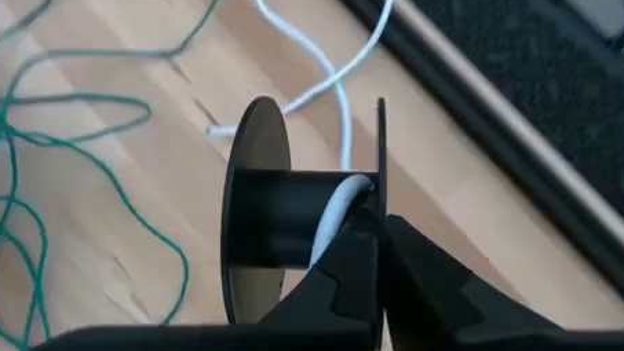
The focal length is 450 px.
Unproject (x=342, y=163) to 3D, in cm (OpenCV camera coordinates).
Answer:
(2.1, -0.9, 29.8)

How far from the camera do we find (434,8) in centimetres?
53.8

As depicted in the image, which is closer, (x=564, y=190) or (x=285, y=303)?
(x=285, y=303)

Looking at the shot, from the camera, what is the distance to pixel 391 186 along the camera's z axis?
0.974 ft

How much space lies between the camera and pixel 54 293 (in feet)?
0.88

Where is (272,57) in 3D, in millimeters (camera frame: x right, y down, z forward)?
(-28, -83, 312)

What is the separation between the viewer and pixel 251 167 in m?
0.12

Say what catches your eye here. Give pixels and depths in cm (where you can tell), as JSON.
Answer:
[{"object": "white cord", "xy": [349, 29]}, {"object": "small black spool", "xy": [287, 208], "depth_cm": 11.9}]

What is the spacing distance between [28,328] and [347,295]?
0.27 m

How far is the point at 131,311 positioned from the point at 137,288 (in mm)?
13

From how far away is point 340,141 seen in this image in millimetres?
302

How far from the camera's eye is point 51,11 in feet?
1.00

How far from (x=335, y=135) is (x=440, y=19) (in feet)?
1.05

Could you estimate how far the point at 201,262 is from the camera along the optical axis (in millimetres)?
277

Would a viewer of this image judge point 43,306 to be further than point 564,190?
No

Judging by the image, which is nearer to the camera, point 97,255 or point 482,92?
point 97,255

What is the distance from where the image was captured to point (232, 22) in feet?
1.03

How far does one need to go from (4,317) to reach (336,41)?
0.873ft
